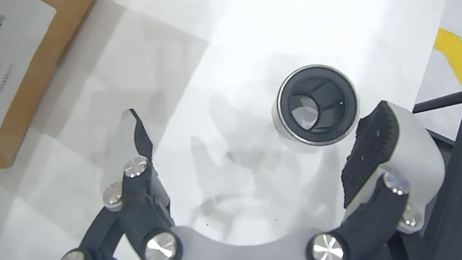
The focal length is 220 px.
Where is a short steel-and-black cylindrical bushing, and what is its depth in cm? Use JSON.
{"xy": [324, 118], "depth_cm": 16.0}
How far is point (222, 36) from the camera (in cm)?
22.0
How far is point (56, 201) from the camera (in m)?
0.206
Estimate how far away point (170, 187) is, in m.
0.203
